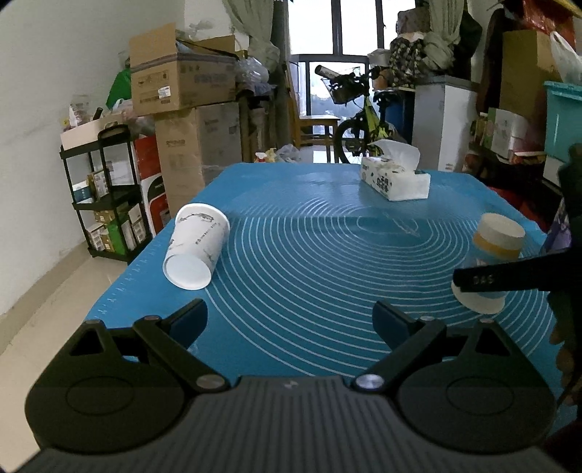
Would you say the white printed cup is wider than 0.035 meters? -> yes
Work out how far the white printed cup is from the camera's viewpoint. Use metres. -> about 0.257 meters
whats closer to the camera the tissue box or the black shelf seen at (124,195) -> the tissue box
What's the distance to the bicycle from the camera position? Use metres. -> about 1.650 meters
